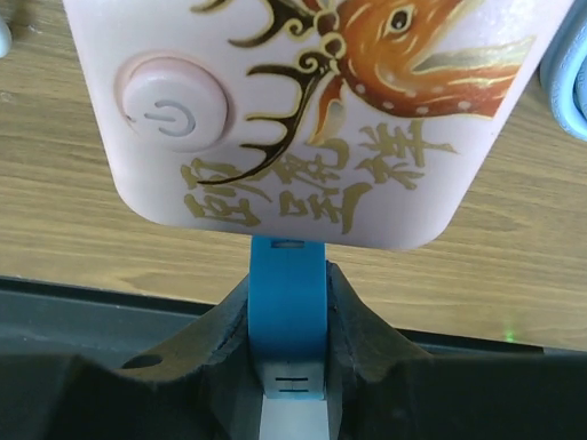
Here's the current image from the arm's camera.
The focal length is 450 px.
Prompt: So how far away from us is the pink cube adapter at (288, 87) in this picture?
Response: 2.2in from the camera.

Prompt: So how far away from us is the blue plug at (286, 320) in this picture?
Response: 3.8in from the camera.

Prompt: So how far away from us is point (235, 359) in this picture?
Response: 3.5in from the camera.

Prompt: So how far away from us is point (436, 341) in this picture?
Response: 12.0in from the camera.

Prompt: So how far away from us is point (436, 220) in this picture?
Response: 2.9in from the camera.

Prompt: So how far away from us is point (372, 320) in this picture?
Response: 3.8in from the camera.

